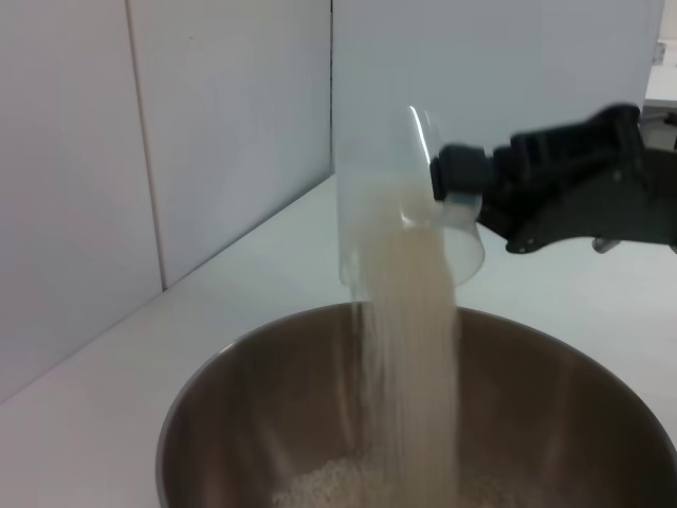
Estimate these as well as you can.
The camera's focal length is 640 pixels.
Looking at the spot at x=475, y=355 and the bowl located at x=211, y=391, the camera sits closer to the bowl located at x=211, y=391.
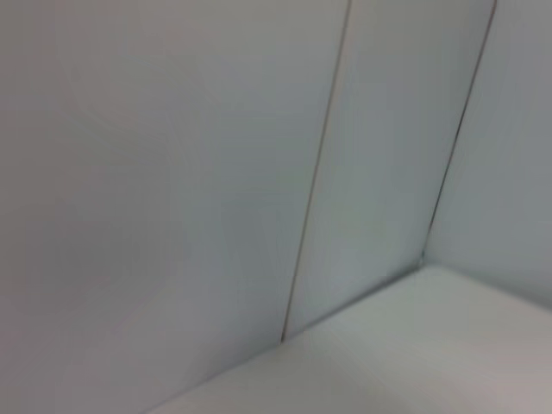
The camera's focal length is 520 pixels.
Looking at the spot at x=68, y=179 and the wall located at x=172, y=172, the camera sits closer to the spot at x=68, y=179.
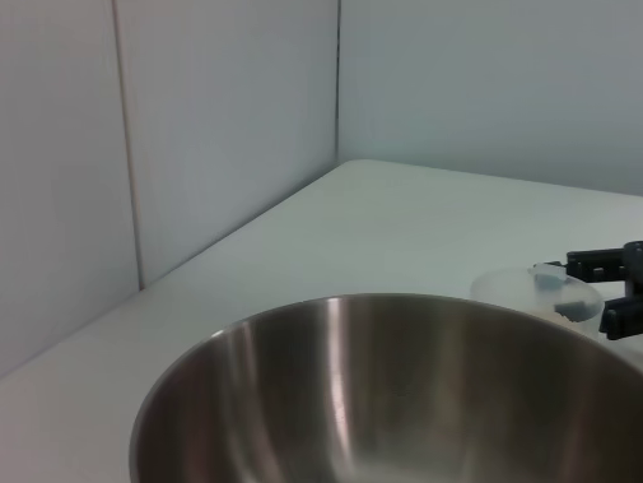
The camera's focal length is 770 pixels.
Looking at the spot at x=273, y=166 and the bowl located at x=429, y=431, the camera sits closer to the bowl located at x=429, y=431.
